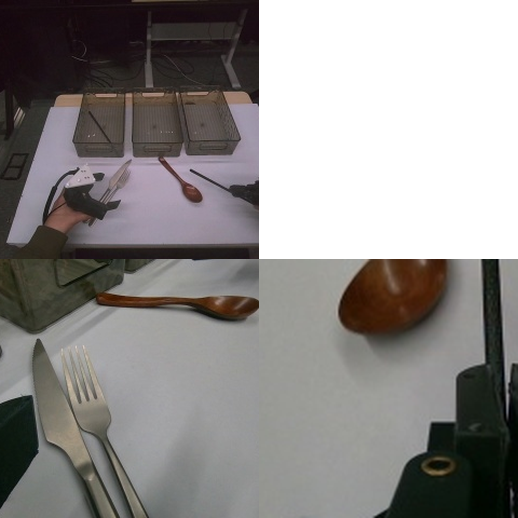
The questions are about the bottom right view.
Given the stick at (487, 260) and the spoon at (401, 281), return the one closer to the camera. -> stick
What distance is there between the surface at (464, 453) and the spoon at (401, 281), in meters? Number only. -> 0.126
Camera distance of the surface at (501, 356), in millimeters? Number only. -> 102
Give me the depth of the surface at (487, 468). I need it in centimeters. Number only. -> 7.4
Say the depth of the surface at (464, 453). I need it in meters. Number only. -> 0.075
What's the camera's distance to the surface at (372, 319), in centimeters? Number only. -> 17.6
